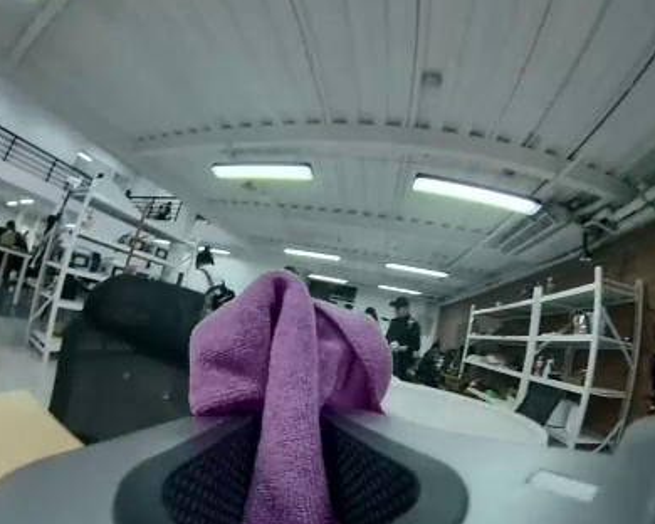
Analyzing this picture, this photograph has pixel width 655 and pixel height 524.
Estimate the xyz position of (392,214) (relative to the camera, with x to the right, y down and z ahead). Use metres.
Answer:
(0.972, -0.717, 3.807)

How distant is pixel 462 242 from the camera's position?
12.408 feet

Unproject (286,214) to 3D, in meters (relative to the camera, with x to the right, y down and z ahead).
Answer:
(-0.687, -0.826, 4.259)

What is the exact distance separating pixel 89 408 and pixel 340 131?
2.468m

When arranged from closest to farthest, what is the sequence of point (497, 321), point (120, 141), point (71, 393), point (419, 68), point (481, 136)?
point (71, 393) → point (419, 68) → point (481, 136) → point (120, 141) → point (497, 321)

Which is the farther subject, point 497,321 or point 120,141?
point 497,321

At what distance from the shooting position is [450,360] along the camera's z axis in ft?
15.664

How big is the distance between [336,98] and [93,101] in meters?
2.731

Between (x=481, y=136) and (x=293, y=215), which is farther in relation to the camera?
(x=293, y=215)

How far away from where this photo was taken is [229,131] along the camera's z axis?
2.428m

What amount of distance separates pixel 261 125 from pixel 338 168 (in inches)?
39.91

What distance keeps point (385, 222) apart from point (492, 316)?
243.3cm

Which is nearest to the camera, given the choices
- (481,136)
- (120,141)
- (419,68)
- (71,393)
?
(71,393)

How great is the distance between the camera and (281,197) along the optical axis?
3.946m

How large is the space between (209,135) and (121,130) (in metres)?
1.377

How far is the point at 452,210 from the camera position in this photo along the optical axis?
327.4 centimetres

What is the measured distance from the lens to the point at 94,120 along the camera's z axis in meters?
2.092

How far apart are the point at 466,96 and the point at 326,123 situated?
118.8cm

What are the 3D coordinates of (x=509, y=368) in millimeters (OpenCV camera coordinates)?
(2478, 1350, 2939)

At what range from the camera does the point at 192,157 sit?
3025 mm

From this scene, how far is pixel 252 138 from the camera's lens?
2360mm

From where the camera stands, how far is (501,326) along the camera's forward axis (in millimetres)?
3967

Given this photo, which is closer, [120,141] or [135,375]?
[135,375]
